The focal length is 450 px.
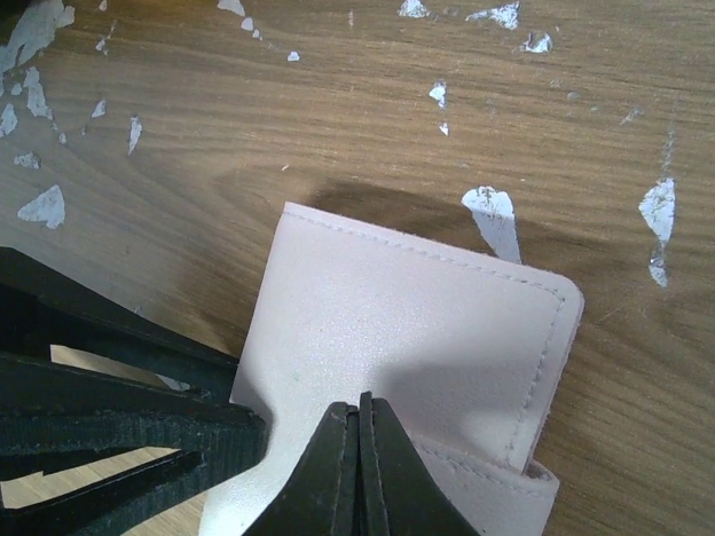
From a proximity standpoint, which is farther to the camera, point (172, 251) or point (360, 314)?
point (172, 251)

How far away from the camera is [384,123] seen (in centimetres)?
12.3

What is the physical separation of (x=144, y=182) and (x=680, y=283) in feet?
0.542

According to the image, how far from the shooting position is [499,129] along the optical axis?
0.361 ft

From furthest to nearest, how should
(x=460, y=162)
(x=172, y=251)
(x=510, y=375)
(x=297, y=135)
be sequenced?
(x=172, y=251) → (x=297, y=135) → (x=460, y=162) → (x=510, y=375)

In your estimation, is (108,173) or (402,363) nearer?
(402,363)

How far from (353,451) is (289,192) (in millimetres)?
84

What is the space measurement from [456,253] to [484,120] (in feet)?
0.120

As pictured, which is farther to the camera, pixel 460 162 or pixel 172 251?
pixel 172 251

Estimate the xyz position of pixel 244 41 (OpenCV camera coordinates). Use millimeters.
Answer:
(-37, -74, 146)

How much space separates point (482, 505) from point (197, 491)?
69 millimetres

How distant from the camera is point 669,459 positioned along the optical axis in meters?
0.092

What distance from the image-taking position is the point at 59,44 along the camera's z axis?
19.0 centimetres

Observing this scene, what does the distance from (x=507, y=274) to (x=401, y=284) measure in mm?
23

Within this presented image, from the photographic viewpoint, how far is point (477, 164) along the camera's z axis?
0.368 feet

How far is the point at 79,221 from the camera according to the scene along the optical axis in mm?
179

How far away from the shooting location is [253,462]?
0.376ft

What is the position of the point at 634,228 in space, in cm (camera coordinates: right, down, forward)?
(6.0, -0.9, 9.7)

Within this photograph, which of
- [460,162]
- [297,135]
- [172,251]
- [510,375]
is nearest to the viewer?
[510,375]

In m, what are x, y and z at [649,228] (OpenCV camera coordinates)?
(0.063, -0.009, 0.096)

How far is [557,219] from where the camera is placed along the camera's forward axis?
10.3 cm

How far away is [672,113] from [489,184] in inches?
1.57

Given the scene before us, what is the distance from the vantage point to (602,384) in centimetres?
9.8
